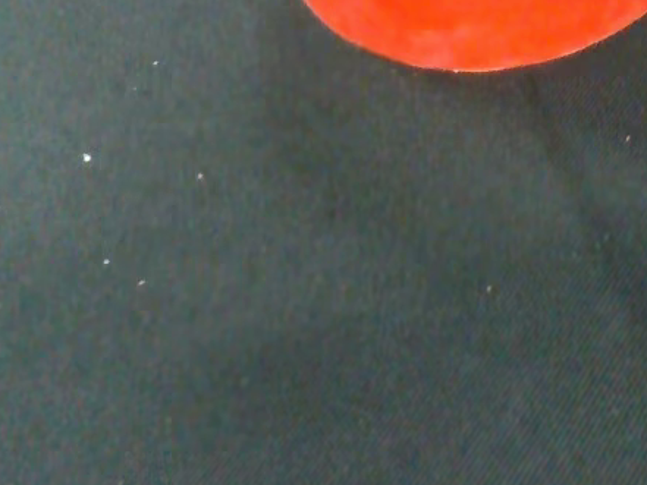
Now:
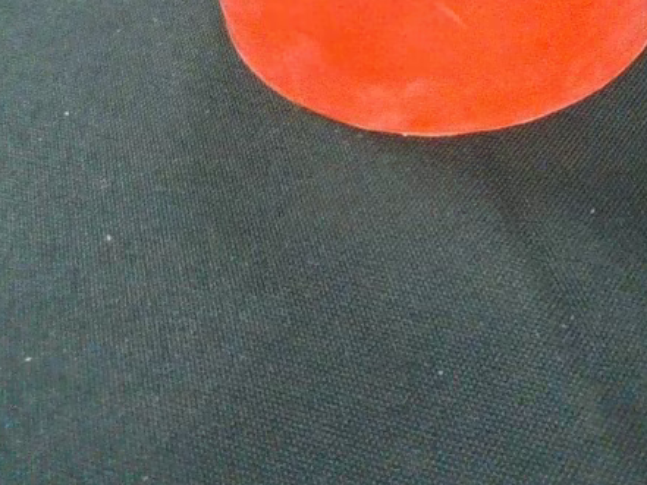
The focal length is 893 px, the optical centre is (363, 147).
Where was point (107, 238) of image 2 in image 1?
[199, 176]
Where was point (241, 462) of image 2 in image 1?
[321, 366]
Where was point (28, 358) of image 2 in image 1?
[141, 282]
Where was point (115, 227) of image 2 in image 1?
[205, 167]
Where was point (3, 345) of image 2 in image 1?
[120, 271]
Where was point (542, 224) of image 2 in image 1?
[581, 153]
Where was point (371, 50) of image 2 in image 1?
[420, 1]
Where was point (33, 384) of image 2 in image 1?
[147, 304]
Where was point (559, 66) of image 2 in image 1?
[597, 4]
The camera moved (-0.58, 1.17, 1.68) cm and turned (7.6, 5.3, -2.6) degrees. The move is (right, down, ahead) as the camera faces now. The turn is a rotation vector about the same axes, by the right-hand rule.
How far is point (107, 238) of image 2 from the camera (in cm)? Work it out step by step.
Match in image 1: (199, 176)
Lens distortion: small
Corrected for the turn = (199, 176) rotated by (-7.6, -5.3, 2.6) degrees = (105, 288)
Shift in y = 288 − 238 = 50 px
Pixels from centre = 288 − 147 = 141 px
Depth = (focal length × move down − pixels from centre × move ahead) / shift = (893 × 1.17 − 141 × 1.68) / 50 = (1044.81 − 236.88) / 50 = 807.93 / 50 = 16.2 cm
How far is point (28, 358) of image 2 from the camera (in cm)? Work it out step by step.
Match in image 1: (141, 282)
Lens distortion: small
Corrected for the turn = (141, 282) rotated by (-7.6, -5.3, 2.6) degrees = (34, 399)
Shift in y = 399 − 358 = 41 px
Pixels from centre = 399 − 147 = 252 px
Depth = (focal length × move down − pixels from centre × move ahead) / shift = (893 × 1.17 − 252 × 1.68) / 41 = (1044.81 − 423.36) / 41 = 621.45 / 41 = 15.2 cm
